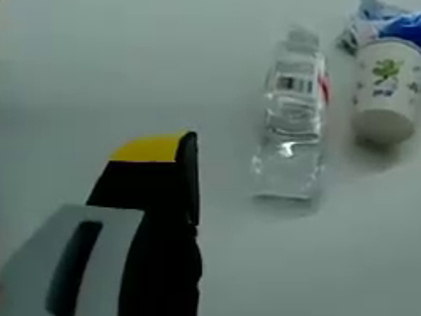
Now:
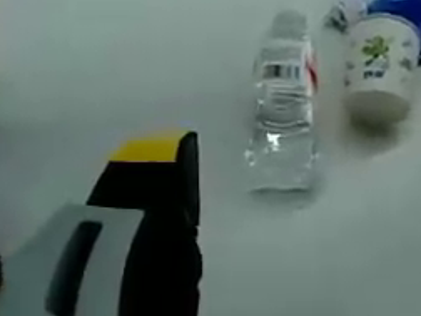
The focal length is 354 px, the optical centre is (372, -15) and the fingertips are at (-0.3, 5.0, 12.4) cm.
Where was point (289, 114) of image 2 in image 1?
[300, 124]
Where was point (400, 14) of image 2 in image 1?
[410, 39]
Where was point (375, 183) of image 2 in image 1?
[377, 197]
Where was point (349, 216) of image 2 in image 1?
[350, 227]
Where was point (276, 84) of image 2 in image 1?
[287, 96]
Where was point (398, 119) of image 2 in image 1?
[402, 139]
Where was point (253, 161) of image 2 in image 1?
[259, 168]
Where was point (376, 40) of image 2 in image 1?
[387, 63]
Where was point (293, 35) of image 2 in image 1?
[306, 51]
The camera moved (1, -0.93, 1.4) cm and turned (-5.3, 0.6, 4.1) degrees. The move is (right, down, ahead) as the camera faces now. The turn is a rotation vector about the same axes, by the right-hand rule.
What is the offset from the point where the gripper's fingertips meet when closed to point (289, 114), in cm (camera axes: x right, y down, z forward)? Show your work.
Match in image 1: (300, 124)
Lens distortion: too large to triangulate
Estimated depth ~ 25.0 cm
Right of the camera ~ -6.3 cm
Down from the camera ~ 9.8 cm
From the fingertips = (right, down, depth) - fingertips = (-6.3, 9.8, 25.0) - (-0.3, 5.0, 12.4) = (-6.0, 4.8, 12.6) cm
Between the fingers? no
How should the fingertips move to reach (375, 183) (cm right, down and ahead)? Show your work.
Match in image 1: (377, 197)
Lens distortion: too large to triangulate
Estimated depth ~ 24.7 cm
Right of the camera ~ 0.2 cm
Down from the camera ~ 15.5 cm
From the fingertips = (right, down, depth) - fingertips = (0.2, 15.5, 24.7) - (-0.3, 5.0, 12.4) = (0.5, 10.5, 12.3) cm
Between the fingers? no
